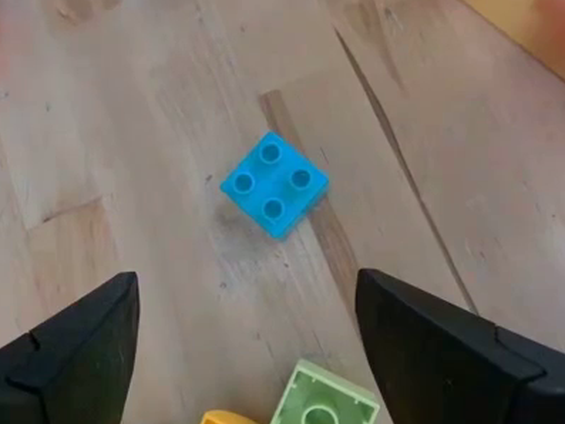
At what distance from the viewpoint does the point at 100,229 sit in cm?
21.4

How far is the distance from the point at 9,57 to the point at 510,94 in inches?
9.64

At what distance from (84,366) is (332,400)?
12.4 cm

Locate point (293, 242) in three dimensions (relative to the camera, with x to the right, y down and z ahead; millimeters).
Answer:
(4, 13, 203)

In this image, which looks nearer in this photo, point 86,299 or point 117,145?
point 86,299

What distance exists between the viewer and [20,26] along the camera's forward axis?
0.777 feet

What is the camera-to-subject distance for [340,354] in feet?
0.636

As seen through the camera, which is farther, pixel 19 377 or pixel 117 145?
pixel 117 145

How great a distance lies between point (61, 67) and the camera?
23.0 cm

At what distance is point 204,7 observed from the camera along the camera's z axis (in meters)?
0.225

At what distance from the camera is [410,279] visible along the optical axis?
7.71 inches

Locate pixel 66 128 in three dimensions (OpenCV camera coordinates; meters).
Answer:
(-0.111, -0.043, 0.224)

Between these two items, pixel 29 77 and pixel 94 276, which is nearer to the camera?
pixel 94 276

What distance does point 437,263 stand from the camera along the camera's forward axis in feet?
0.642

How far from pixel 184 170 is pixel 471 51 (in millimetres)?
133

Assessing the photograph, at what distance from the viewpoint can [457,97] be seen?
20.5cm
